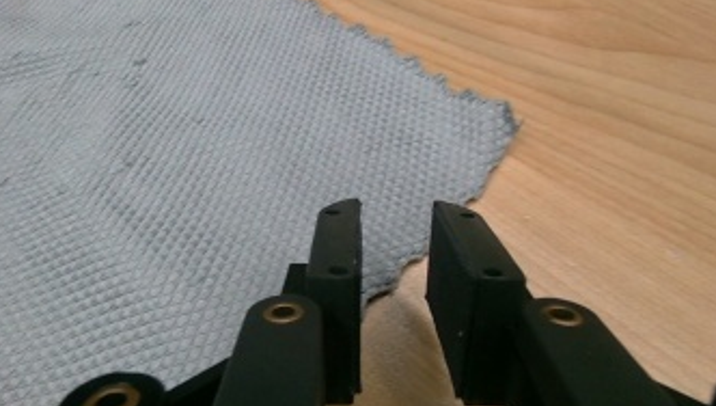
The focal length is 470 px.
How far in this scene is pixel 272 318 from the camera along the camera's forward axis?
66 millimetres

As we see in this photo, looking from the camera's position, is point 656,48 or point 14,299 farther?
point 656,48

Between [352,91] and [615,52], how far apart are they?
3.76 inches

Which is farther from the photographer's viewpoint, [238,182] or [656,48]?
[656,48]

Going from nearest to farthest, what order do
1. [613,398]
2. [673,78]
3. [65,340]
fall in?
[613,398]
[65,340]
[673,78]

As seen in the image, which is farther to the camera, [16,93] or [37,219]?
[16,93]

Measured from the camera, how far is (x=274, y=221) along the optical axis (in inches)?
5.26

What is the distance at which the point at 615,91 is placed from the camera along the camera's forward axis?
0.518 ft

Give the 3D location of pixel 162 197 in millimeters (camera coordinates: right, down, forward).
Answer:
(-59, -2, 140)

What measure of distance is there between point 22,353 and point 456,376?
10.8 cm

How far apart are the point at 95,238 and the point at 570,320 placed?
0.125 metres

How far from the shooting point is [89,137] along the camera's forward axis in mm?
157

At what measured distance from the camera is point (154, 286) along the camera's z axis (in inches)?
4.85

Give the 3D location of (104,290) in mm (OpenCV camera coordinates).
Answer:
(-67, 23, 123)

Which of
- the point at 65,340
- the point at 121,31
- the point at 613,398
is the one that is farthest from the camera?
the point at 121,31

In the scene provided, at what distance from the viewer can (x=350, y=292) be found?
71mm

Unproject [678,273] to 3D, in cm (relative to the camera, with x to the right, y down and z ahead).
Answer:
(8.3, 1.8, 12.0)

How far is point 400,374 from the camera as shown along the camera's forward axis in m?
0.111

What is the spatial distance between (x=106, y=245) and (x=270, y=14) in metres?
0.111

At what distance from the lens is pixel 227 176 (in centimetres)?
14.4

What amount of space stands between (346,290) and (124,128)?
12.2cm

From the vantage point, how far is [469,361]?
0.238 feet

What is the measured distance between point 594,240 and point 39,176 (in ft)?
0.550
